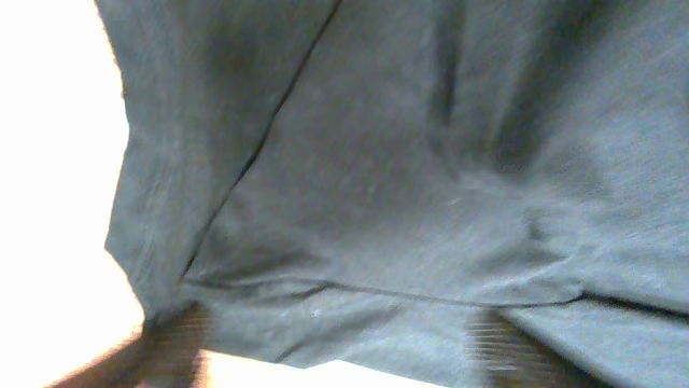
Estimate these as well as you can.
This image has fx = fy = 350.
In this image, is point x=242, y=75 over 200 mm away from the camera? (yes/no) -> No.
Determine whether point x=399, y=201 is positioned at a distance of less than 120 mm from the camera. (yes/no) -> No.
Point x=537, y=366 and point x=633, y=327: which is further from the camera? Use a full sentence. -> Of point x=537, y=366 and point x=633, y=327, the one with the larger depth is point x=633, y=327.
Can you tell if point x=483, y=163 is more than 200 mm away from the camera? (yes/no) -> No.
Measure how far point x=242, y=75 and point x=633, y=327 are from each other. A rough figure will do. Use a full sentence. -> The distance from point x=242, y=75 to point x=633, y=327 is 232 mm.
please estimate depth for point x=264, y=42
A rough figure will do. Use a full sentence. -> Point x=264, y=42 is at a depth of 133 mm.
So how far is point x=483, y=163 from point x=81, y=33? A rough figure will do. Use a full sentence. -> A straight line from point x=483, y=163 to point x=81, y=33 would be 172 mm long.
